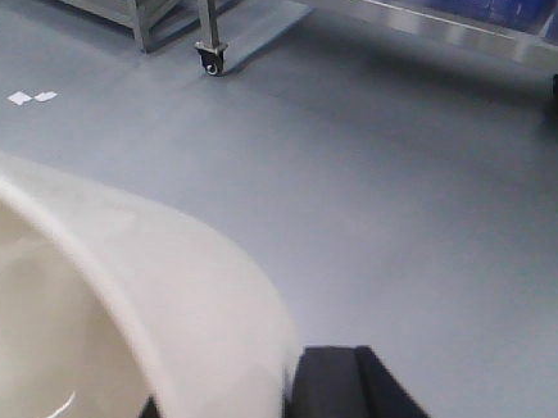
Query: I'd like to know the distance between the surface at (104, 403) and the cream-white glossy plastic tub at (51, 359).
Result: 2.1 centimeters
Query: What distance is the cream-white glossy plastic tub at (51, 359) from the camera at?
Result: 19.1 centimeters
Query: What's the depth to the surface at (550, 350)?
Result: 122.9 centimeters
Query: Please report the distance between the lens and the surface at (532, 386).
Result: 117.7 centimeters
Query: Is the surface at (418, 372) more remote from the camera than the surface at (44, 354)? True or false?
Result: True
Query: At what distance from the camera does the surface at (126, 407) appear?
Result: 18.5 centimeters
